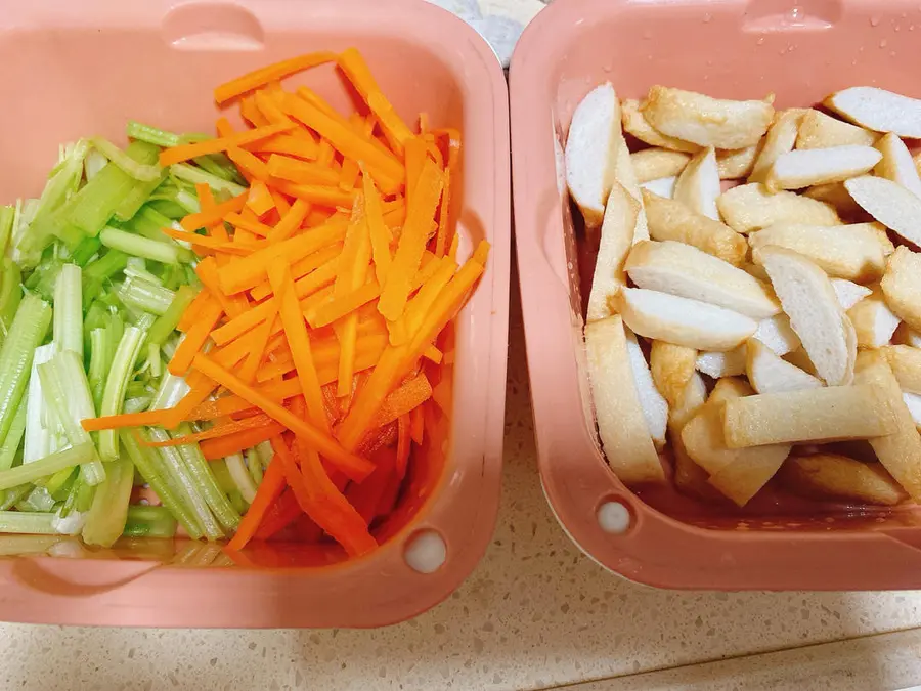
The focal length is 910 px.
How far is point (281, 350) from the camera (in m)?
0.31
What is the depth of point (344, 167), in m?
0.33
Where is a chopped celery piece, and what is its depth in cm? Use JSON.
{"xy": [118, 387], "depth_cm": 31.6}
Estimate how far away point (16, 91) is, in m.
0.34
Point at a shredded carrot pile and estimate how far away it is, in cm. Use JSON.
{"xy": [317, 299], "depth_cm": 30.6}
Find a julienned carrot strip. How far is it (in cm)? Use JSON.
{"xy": [405, 355], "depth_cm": 29.0}
